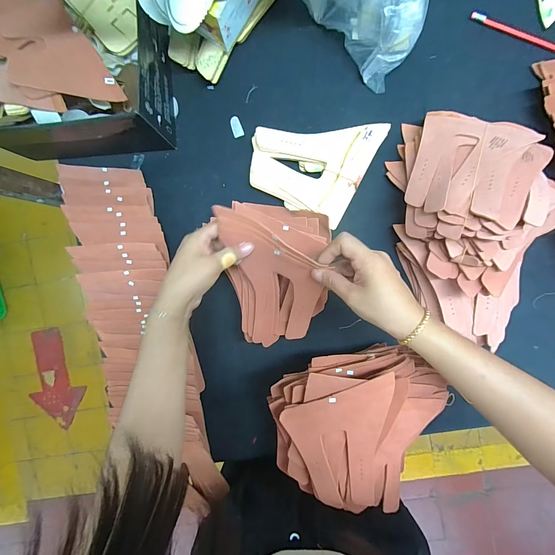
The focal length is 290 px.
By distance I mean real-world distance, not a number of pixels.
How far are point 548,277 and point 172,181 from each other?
60.7 cm

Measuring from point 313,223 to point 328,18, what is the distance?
0.302m

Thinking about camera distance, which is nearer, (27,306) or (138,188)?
(138,188)

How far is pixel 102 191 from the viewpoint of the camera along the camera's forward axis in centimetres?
47.1

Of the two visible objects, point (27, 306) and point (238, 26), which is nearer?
point (238, 26)

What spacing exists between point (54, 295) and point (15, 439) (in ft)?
2.255

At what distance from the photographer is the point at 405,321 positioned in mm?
286

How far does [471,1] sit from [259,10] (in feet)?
1.029

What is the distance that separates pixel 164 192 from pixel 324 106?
288 mm

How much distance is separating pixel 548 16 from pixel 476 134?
0.762 ft

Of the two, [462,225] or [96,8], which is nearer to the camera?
[462,225]

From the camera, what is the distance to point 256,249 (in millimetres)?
364

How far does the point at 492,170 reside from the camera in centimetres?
35.3

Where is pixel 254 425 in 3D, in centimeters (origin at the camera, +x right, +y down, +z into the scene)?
(-3.8, 24.9, 48.9)

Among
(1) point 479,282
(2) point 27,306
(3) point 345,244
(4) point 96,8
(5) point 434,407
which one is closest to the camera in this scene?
(3) point 345,244

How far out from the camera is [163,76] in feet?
1.409

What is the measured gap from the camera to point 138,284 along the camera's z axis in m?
0.464

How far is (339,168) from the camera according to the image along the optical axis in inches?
16.99

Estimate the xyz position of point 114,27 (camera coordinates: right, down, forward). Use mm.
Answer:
(-237, -364, 422)

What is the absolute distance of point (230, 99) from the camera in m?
0.461

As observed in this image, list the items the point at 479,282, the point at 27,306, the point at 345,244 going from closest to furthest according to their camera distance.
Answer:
1. the point at 345,244
2. the point at 479,282
3. the point at 27,306

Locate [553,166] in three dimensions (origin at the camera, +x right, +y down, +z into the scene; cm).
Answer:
(38.9, -15.7, 41.0)

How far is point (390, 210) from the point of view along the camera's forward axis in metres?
0.452
